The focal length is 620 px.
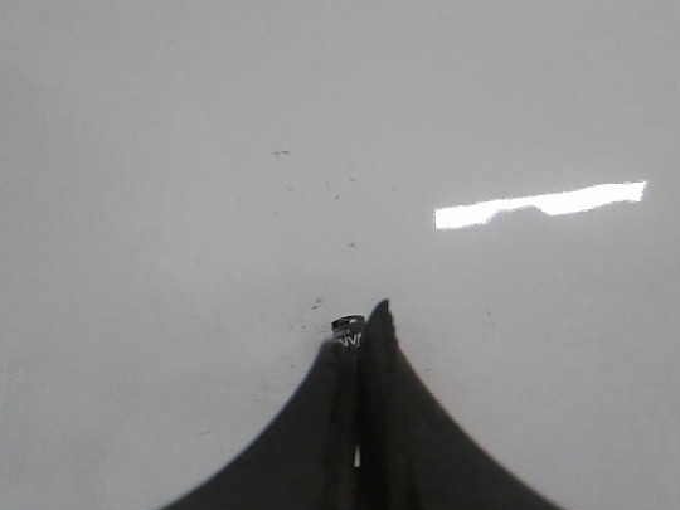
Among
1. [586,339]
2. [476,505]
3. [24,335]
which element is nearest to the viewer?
[476,505]

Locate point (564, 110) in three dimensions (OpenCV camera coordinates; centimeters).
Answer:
(13.1, -8.5, 35.6)

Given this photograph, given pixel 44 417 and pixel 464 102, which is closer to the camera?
pixel 464 102

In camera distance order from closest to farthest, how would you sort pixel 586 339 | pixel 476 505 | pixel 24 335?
pixel 476 505 → pixel 586 339 → pixel 24 335

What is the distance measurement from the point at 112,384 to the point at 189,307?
0.216 ft

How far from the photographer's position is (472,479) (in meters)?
0.073

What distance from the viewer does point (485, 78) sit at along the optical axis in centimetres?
35.9

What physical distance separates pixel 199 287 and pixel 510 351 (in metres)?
0.188

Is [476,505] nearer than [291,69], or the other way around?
[476,505]

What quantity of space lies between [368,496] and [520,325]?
0.926 feet

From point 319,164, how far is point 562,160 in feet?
0.468

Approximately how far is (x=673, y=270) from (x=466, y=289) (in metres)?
0.118

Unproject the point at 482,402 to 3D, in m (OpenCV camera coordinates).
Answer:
(0.084, 0.087, 0.363)

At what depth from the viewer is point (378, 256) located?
0.365 m

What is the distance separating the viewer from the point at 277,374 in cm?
37.2

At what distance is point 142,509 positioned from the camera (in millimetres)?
382

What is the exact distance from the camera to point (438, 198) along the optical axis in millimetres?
361

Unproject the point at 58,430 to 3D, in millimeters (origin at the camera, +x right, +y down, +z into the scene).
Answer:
(-170, 106, 385)

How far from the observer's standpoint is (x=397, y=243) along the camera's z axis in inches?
14.33

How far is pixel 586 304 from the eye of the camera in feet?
1.171

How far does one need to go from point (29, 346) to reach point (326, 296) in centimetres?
18.3

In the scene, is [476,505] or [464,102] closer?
[476,505]

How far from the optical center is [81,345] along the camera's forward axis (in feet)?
1.254
